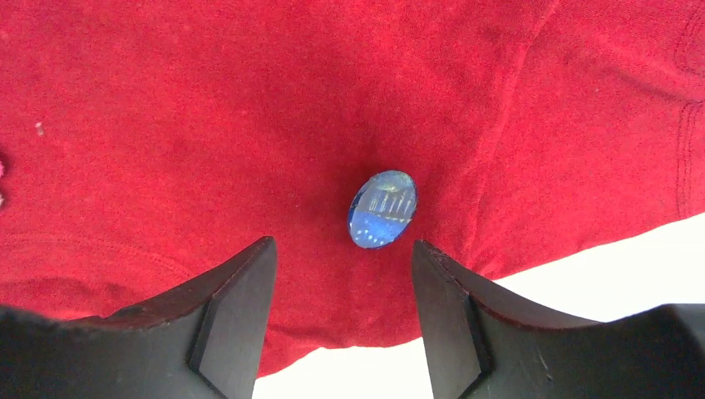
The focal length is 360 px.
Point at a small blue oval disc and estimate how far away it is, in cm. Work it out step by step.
Position in the image: (382, 207)
Edges: (357, 244), (406, 174)
Size in pixels = √((406 - 357)² + (244 - 174)²) = 85 px
True size ≈ 4.3 cm
Depth = focal length × true size / size in pixels = 360 × 4.3 / 85 = 18.2 cm
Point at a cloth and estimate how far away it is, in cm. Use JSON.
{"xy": [224, 110], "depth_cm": 15.5}
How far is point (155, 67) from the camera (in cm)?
14.2
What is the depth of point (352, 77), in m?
0.160
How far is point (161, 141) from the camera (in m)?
0.155
